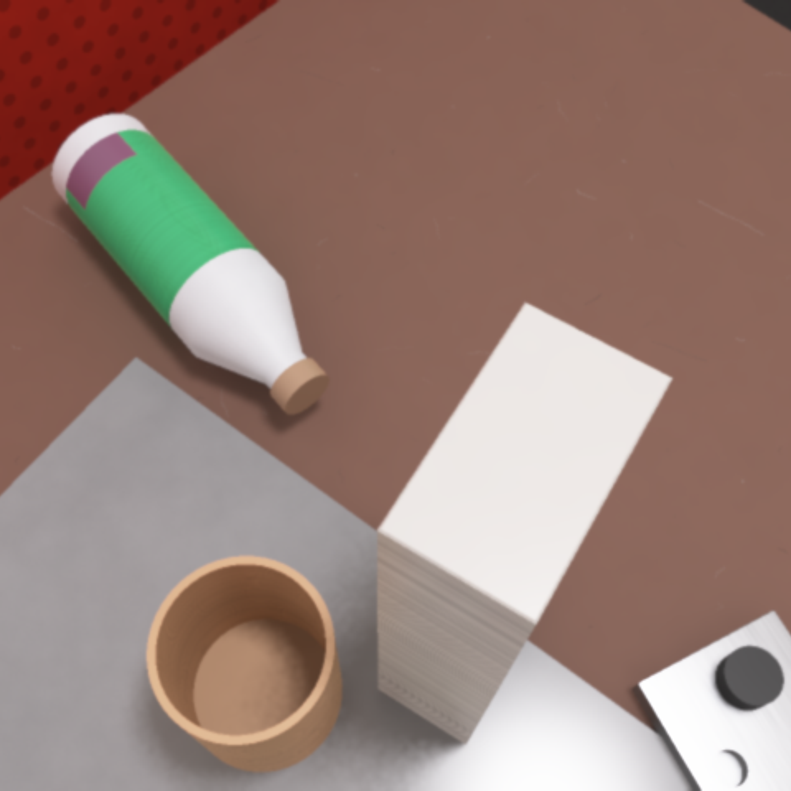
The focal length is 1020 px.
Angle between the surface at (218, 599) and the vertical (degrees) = 0 deg
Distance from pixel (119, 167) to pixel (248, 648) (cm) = 27.5 centimetres
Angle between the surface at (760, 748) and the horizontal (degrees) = 0 deg
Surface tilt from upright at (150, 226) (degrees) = 69 deg
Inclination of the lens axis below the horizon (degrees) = 64 deg
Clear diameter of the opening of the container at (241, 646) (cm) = 7.0 centimetres
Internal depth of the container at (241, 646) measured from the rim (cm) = 9.6 centimetres
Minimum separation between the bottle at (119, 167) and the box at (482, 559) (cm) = 11.1 centimetres
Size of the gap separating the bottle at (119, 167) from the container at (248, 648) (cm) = 10.2 centimetres
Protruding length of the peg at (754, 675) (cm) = 1.6 centimetres
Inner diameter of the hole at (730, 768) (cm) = 1.7 centimetres
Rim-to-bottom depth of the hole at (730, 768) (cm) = 1.0 centimetres
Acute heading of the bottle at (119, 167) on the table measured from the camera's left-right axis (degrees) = 50 deg
